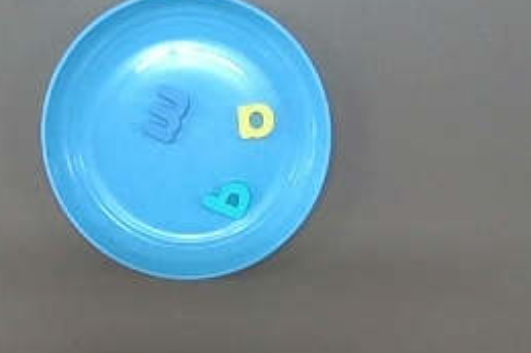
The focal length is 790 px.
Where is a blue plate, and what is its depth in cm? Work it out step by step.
Location: (184, 115)
Edge pixels: (41, 134), (329, 134)
Apparent size = 329 - 41 = 288 px
Physical size ≈ 19.7 cm
Distance = focal length × physical size / apparent size = 790 × 19.7 / 288 = 54.0 cm
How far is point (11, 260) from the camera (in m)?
0.583
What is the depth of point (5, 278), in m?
0.586
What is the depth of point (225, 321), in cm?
59.1
